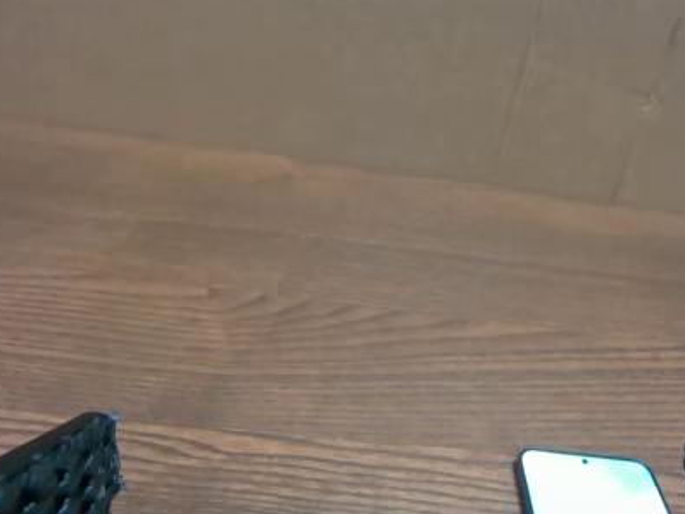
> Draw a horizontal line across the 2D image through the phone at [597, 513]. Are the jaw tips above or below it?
Above
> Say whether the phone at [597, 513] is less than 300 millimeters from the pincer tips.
Yes
